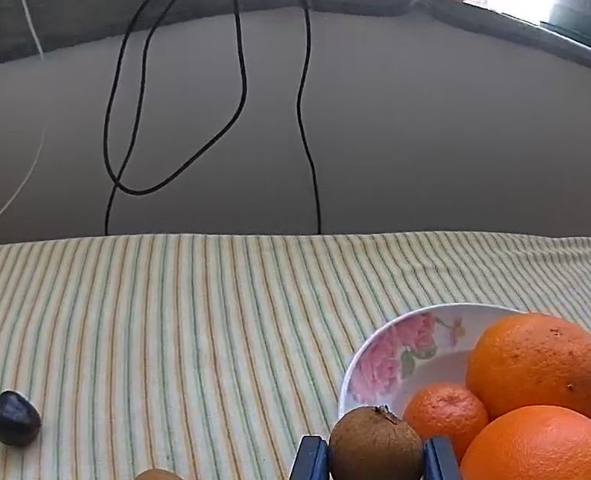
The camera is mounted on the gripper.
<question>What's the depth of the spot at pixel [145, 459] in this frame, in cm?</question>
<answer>18.3 centimeters</answer>
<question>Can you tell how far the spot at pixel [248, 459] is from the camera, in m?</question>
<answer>0.189 meters</answer>
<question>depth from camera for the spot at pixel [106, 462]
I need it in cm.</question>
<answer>18.0 centimeters</answer>
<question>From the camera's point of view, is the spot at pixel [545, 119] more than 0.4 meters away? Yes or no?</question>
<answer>yes</answer>
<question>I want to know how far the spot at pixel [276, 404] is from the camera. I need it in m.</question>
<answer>0.217 meters</answer>
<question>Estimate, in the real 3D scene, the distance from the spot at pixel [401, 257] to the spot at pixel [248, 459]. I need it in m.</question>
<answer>0.199 meters</answer>
